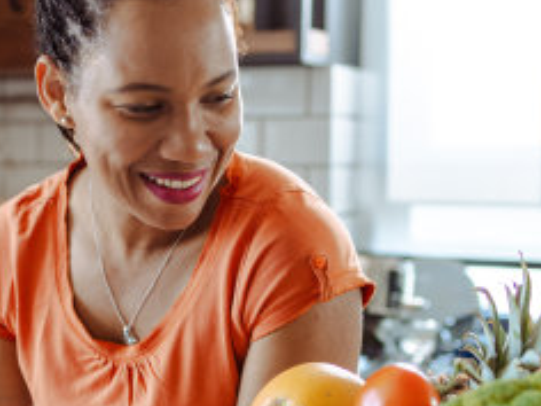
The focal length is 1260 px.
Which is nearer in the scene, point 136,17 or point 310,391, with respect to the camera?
point 310,391

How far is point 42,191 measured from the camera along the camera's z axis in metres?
1.70

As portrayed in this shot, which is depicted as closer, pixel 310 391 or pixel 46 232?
pixel 310 391

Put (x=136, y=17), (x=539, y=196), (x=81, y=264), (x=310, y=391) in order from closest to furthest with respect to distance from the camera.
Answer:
(x=310, y=391)
(x=136, y=17)
(x=81, y=264)
(x=539, y=196)

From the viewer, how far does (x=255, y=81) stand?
3250 millimetres

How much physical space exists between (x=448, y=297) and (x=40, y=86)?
5.73 ft

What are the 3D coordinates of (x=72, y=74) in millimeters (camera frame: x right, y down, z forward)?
(-234, -152, 1492)

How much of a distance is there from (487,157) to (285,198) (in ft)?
6.22

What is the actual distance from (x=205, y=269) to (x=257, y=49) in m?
1.61

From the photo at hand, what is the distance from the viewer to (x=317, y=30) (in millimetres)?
3160

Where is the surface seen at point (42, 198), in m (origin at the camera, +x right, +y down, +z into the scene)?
(-0.31, -0.01, 1.68)

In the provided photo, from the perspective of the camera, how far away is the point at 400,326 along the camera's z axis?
2954mm

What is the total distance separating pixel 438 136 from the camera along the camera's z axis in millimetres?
3375

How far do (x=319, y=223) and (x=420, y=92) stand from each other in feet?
6.39

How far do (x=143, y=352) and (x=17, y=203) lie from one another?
0.33m

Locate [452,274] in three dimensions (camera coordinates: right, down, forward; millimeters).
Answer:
(440, 175, 3146)

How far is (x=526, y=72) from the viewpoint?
3289mm

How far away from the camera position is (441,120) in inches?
133

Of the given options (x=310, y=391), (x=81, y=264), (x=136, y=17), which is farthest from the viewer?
(x=81, y=264)

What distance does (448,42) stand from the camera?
11.0 ft

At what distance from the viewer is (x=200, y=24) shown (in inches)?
54.7

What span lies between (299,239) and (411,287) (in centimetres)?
177
